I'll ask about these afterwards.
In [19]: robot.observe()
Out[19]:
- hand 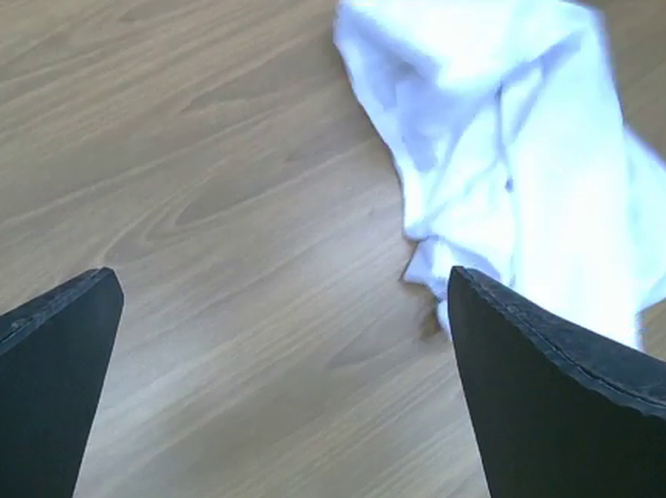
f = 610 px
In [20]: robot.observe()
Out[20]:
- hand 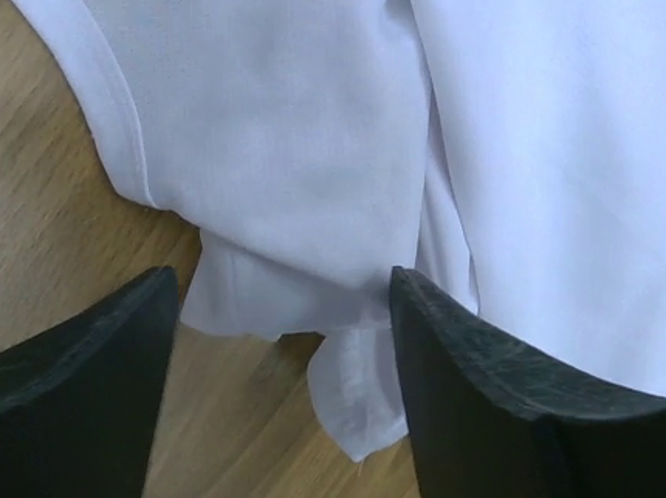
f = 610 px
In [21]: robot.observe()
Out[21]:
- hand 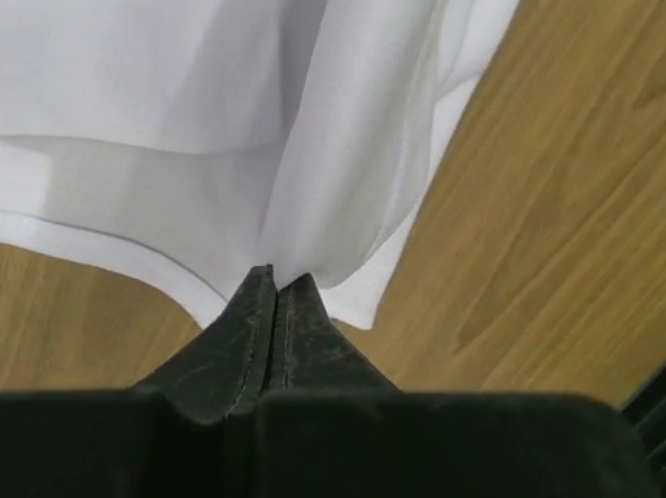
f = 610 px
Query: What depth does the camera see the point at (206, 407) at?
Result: 2.7 in.
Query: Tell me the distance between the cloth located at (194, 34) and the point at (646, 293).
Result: 8.5 in.
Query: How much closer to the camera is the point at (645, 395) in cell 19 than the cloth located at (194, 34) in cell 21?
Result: 4.0 in.
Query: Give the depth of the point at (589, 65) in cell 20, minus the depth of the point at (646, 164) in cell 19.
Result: -14.1 in.
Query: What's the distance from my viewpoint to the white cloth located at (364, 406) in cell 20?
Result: 6.9 in.
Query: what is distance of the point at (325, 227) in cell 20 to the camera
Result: 5.8 in.
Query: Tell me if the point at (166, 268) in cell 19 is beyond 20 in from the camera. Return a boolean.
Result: False
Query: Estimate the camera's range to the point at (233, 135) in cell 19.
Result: 18.1 in.
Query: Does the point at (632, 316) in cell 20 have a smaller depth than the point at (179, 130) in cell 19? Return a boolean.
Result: True
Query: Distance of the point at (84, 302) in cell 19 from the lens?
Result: 5.0 in.
